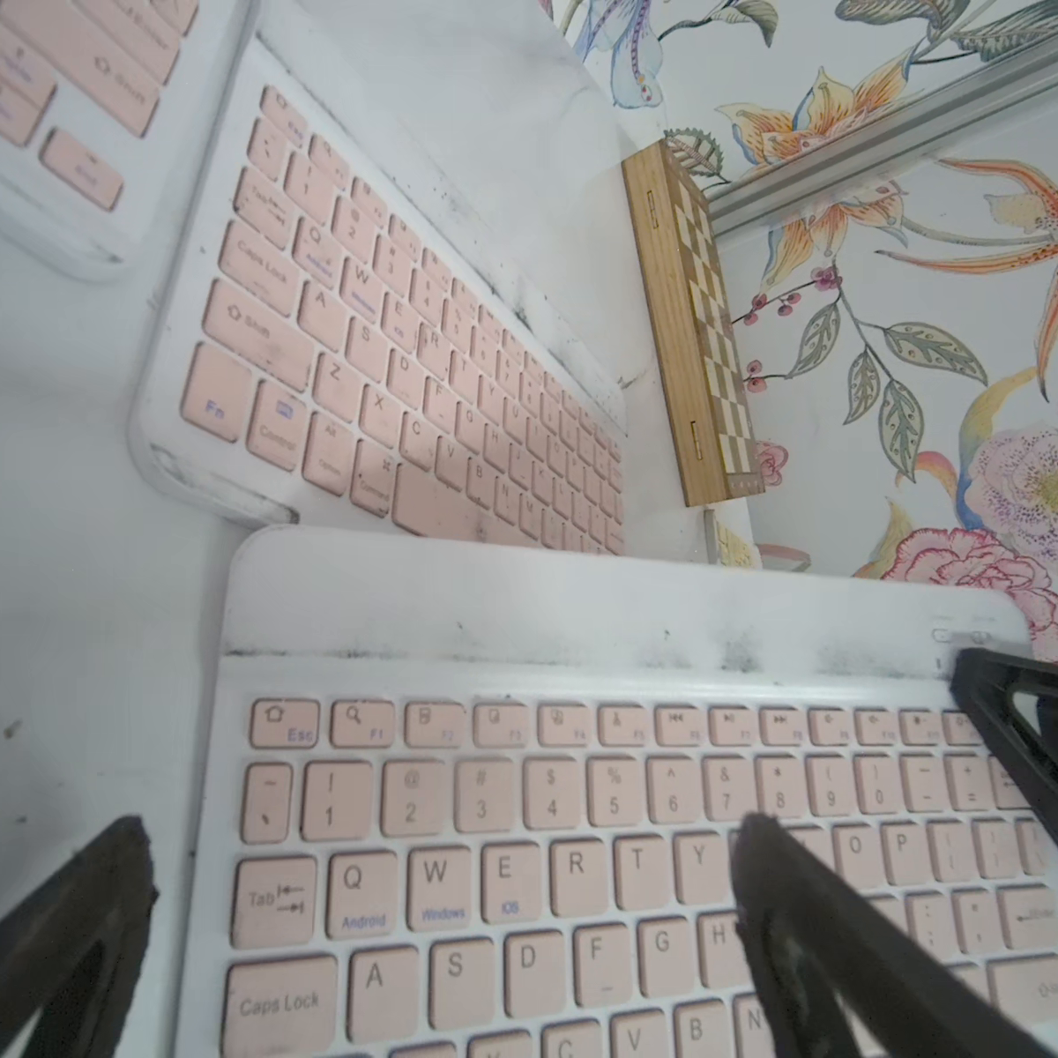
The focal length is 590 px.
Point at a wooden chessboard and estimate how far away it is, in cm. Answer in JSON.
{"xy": [667, 204], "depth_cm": 41.1}
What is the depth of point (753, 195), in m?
0.624
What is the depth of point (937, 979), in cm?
6.3
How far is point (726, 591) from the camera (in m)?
0.165
